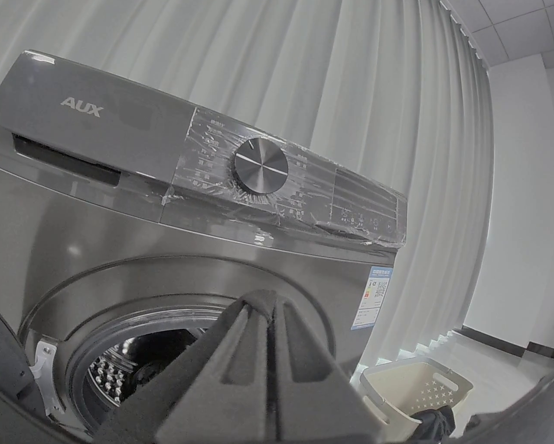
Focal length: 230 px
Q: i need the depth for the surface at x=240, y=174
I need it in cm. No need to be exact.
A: about 21 centimetres
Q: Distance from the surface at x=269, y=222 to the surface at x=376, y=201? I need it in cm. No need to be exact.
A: about 18 centimetres
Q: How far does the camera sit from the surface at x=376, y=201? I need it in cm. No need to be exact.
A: about 33 centimetres
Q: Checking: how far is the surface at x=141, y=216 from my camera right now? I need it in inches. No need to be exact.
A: about 8 inches
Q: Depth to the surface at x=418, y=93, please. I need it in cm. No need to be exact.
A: about 96 centimetres
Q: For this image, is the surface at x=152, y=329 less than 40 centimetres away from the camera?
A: yep
